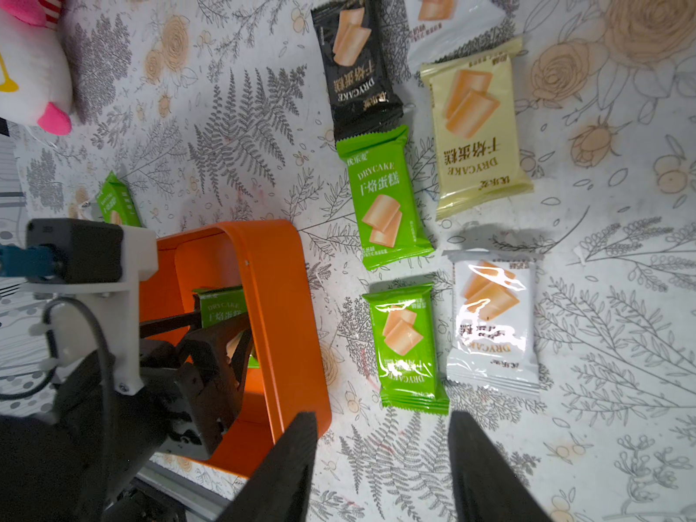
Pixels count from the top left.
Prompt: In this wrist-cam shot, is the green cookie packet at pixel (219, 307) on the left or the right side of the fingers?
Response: Should be left.

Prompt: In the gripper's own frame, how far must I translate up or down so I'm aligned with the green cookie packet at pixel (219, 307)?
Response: Shift 60 mm down.

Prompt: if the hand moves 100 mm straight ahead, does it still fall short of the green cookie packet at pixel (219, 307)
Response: yes

